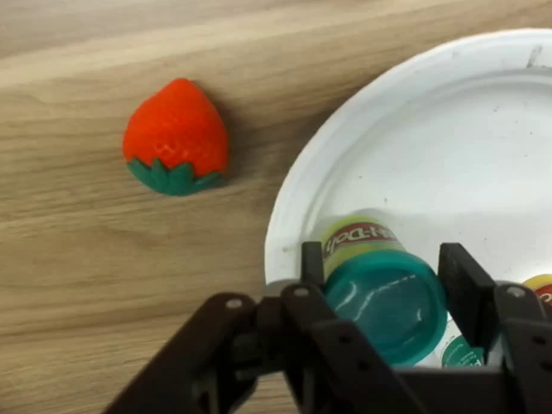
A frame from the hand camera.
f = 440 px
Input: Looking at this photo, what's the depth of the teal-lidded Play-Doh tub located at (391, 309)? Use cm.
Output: 15.8 cm
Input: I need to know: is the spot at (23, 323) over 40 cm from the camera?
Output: No
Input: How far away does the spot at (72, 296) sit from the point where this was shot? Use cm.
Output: 25.2 cm
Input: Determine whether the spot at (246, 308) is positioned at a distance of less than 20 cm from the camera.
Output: Yes
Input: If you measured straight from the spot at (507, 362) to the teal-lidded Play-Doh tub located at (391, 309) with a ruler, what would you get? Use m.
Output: 0.066 m
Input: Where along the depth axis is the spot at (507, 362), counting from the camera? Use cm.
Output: 9.2 cm
